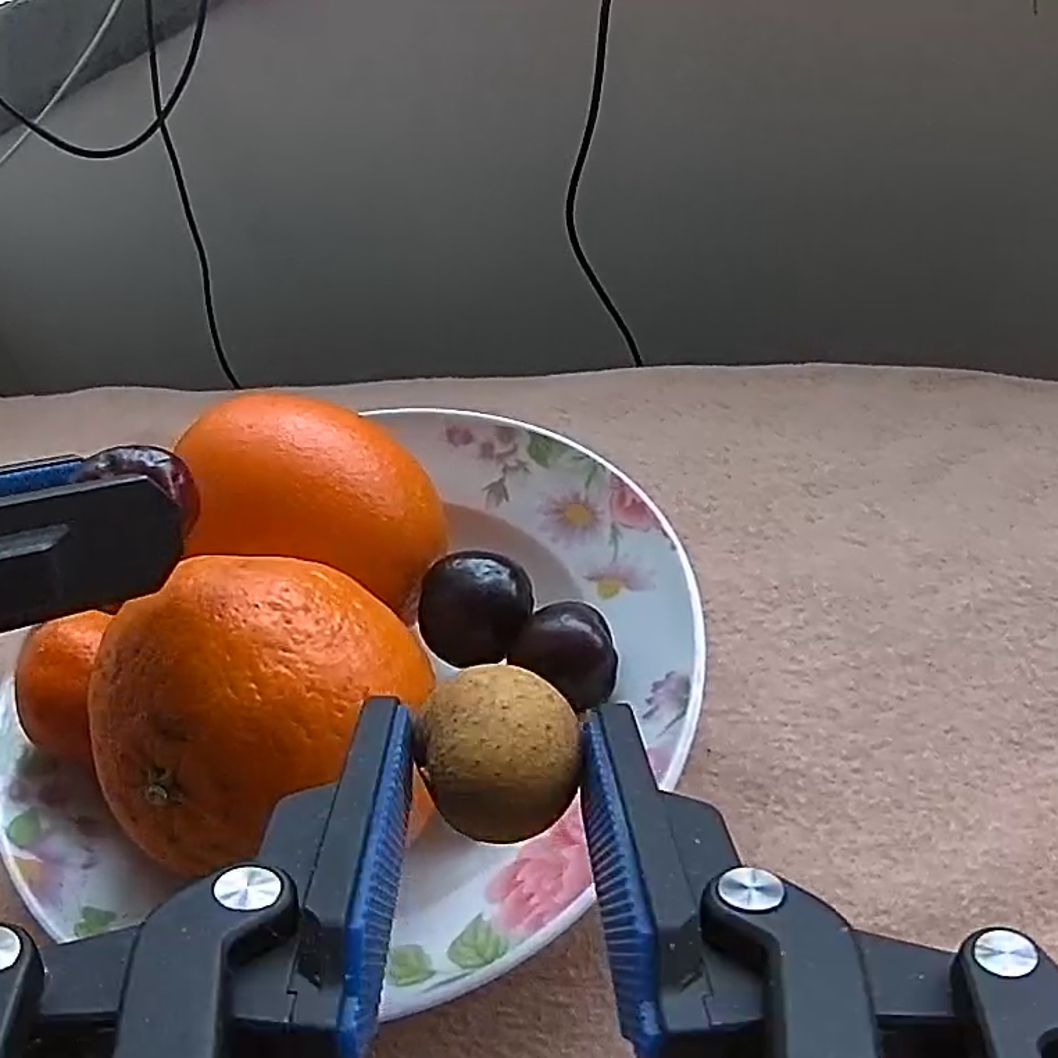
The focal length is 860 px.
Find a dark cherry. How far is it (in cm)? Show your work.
Location: (476, 601)
Edge pixels: (418, 609), (532, 609)
Size in pixels = 532 - 418 = 114 px
Physical size ≈ 2.6 cm
Depth = focal length × physical size / size in pixels = 860 × 2.6 / 114 = 19.6 cm
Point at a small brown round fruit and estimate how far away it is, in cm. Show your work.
Location: (499, 733)
Edge pixels: (499, 664), (499, 842)
Size in pixels = 842 - 664 = 178 px
Physical size ≈ 2.5 cm
Depth = focal length × physical size / size in pixels = 860 × 2.5 / 178 = 12.1 cm
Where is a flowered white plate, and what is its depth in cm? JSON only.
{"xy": [531, 494], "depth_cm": 23.4}
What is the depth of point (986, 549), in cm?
21.7
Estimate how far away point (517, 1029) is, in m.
0.148
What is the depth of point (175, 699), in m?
0.141
